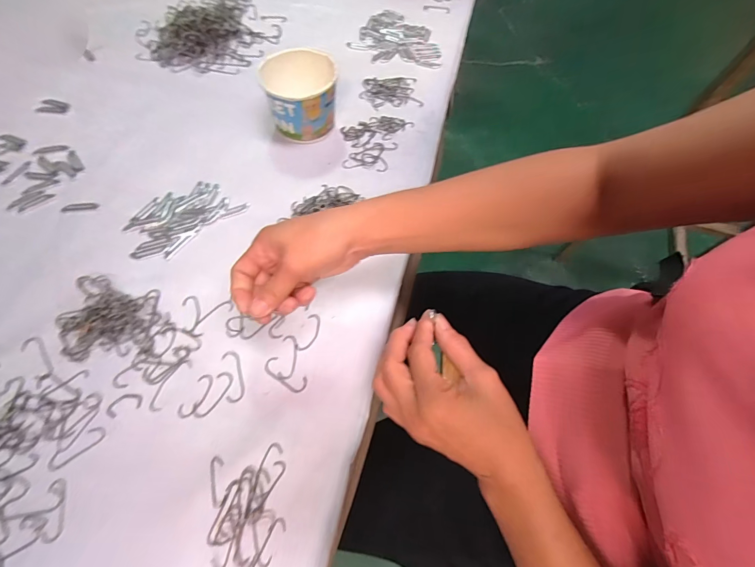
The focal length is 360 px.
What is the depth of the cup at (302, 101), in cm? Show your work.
Opposite edges: (299, 48), (299, 142)
Actual size ≈ 12.1 cm
Apparent size = 142 − 48 = 94 px
Depth = focal length × actual size / apparent size = 360 × 12.1 / 94 = 46.3 cm
